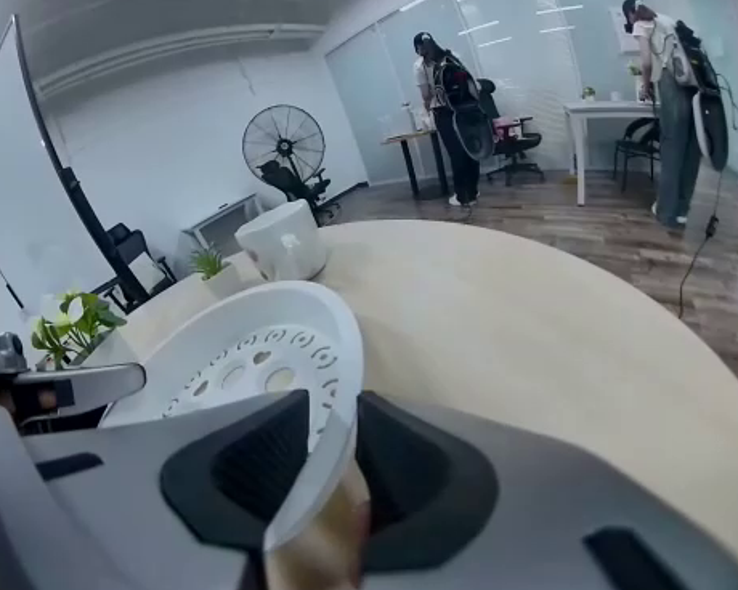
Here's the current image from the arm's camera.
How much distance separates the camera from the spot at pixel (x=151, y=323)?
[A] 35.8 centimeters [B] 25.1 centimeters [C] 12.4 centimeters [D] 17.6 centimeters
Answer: A
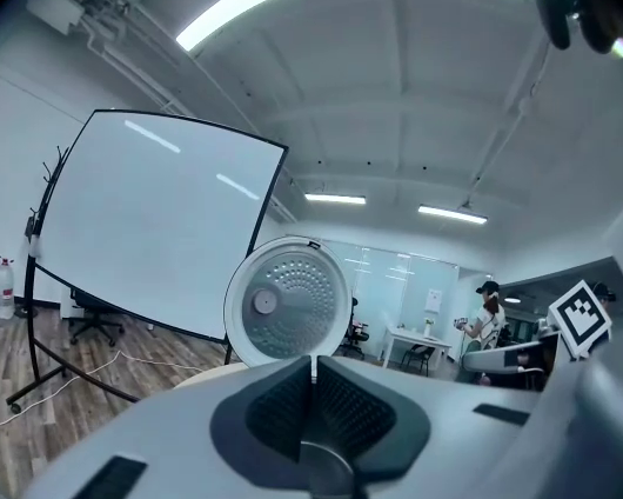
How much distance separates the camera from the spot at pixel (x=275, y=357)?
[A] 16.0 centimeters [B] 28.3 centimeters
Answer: B
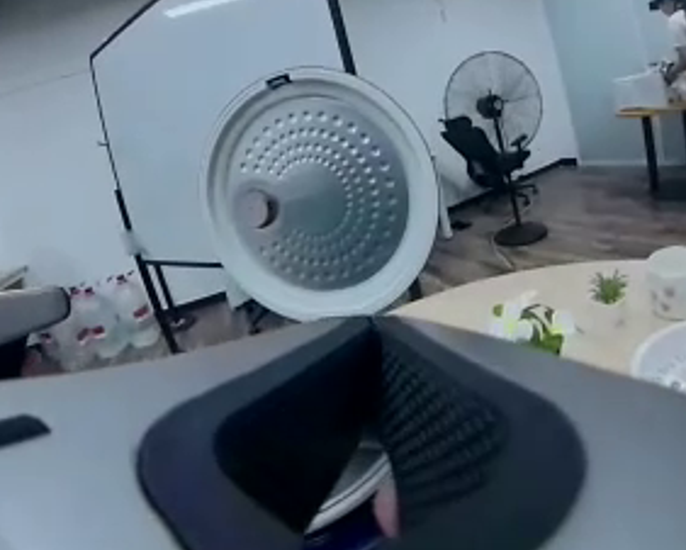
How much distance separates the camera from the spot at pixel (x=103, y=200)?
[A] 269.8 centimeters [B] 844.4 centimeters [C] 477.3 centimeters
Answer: A
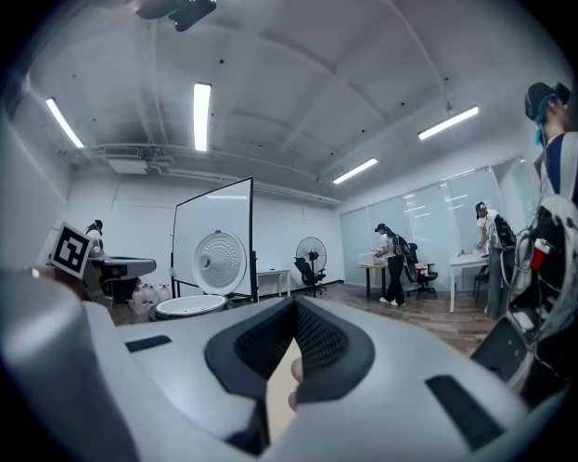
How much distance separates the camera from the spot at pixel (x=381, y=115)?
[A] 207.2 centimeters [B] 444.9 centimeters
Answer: A
